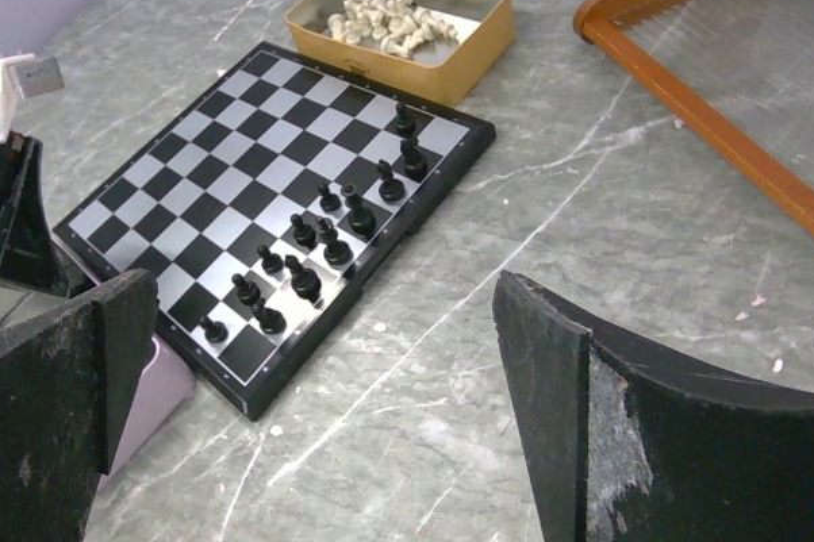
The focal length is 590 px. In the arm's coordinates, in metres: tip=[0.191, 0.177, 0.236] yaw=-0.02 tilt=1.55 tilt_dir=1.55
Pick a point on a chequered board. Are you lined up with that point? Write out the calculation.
Chequered board: pixel (285, 130)
Spot straight below the gripper: (449, 502)
Gap right in the image ≈ -0.108 m
Gap up in the image ≈ 0.305 m
Image right, in the arm's axes = (cos(yaw), sin(yaw)) = (cos(-0.02), sin(-0.02)) = (1.000, -0.020)
Image up, in the arm's axes = (-sin(yaw), cos(yaw)) = (0.020, 1.000)
Move = gap right × image right + gap up × image up = -0.108 × (1.000, -0.020) + 0.305 × (0.020, 1.000) = (-0.102, 0.307) m
Goal = tip + move = (0.191, 0.177) + (-0.102, 0.307) = (0.089, 0.484) m
Length of the move = √((-0.102)² + 0.307²) = 0.324 m
Lined up (within 0.02 m)? 0.324 ≥ 0.02, so no
